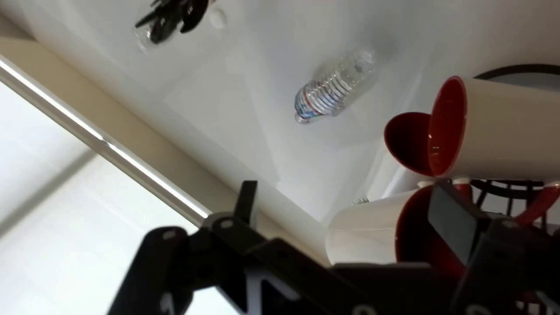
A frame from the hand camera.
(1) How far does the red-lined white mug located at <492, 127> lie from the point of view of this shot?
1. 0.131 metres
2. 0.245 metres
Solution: 2.
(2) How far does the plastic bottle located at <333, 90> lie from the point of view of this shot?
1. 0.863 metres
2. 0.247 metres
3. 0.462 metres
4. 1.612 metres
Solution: 3.
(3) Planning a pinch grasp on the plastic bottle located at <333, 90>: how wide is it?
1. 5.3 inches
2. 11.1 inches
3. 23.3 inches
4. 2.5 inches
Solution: 4.
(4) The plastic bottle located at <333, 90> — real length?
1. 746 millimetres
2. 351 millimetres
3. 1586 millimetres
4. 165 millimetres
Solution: 4.
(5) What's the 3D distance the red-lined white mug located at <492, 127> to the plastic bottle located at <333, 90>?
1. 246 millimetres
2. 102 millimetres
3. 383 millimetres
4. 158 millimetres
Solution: 1.
